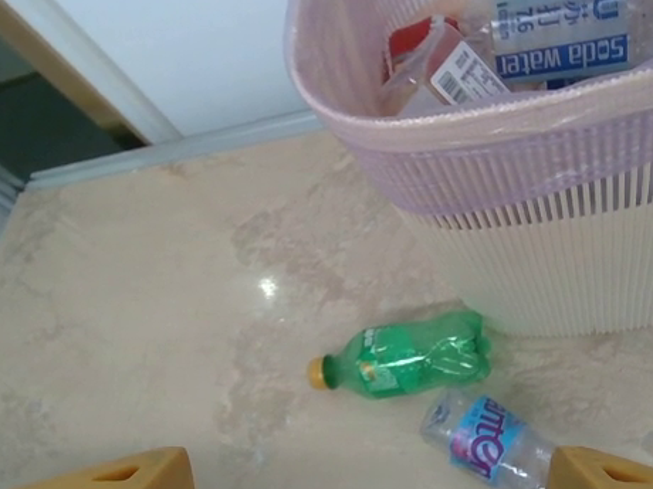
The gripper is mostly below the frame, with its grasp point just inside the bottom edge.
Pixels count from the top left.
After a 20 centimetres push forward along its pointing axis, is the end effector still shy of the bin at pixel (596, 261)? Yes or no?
Yes
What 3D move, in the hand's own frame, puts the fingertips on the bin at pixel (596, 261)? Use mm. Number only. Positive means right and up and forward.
(+137, -75, +239)
